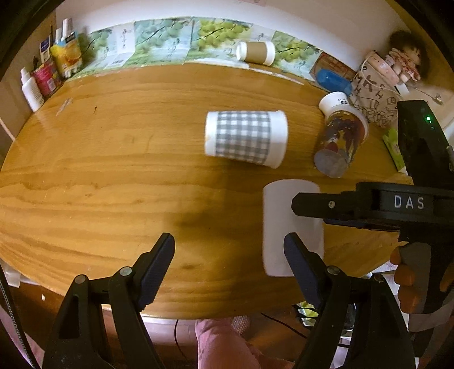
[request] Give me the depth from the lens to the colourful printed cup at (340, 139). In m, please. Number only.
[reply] 0.200
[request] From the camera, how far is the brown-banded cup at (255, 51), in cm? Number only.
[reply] 31.3
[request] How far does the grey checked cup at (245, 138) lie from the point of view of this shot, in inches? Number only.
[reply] 6.7
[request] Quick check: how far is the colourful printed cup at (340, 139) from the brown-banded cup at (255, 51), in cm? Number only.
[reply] 29.3
